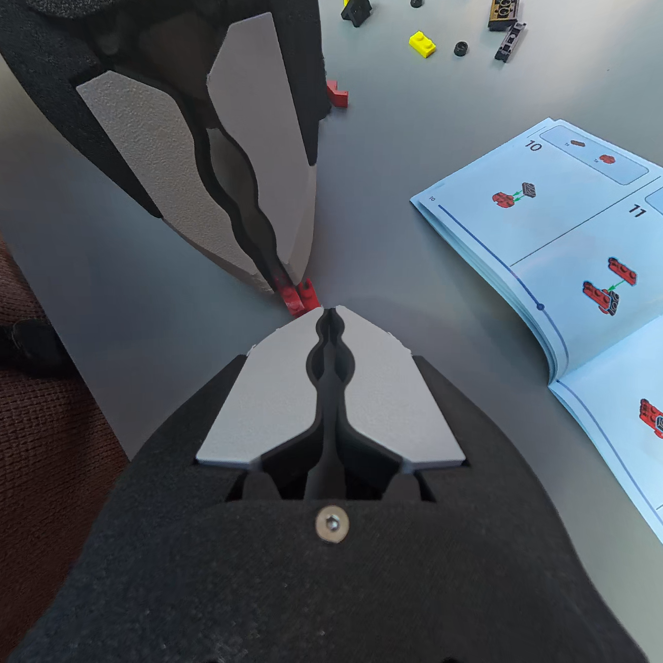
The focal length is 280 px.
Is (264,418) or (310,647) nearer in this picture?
(310,647)

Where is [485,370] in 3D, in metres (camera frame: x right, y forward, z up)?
(0.082, 0.147, -0.021)

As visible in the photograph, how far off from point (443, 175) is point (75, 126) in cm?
17.1

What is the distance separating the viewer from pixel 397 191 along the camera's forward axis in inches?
6.56

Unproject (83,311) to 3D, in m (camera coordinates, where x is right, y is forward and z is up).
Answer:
(-0.143, 0.160, 0.011)

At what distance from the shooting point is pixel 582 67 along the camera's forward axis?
176 millimetres

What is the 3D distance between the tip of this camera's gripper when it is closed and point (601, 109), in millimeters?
210

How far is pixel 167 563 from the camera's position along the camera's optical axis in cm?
4.4

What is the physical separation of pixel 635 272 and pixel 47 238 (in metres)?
0.318

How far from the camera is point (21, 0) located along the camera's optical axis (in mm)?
74

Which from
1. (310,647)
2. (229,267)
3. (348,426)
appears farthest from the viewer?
(229,267)

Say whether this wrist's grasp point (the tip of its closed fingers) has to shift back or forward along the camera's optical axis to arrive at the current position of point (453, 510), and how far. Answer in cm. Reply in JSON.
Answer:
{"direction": "back", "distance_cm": 9.2}

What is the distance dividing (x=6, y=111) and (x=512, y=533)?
33.8cm

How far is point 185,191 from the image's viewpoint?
0.343 ft

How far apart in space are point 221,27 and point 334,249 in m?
0.096

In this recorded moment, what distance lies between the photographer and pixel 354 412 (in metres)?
0.075

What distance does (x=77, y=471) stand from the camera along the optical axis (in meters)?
0.157

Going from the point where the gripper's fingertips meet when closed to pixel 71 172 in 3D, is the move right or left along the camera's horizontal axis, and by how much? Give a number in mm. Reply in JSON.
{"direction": "left", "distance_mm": 164}

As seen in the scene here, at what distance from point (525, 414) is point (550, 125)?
17.1cm

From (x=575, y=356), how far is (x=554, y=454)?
5.0cm

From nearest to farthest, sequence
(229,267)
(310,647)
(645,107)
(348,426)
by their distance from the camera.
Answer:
(310,647), (348,426), (229,267), (645,107)

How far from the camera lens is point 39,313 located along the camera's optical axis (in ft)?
0.535

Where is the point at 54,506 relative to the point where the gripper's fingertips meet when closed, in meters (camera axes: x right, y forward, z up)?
(-0.144, 0.002, -0.101)

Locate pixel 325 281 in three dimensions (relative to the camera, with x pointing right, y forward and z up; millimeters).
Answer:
(-4, 159, 29)

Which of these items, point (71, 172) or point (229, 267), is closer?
point (229, 267)

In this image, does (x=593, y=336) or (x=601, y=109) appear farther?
(x=601, y=109)

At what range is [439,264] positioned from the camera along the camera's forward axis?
0.518ft
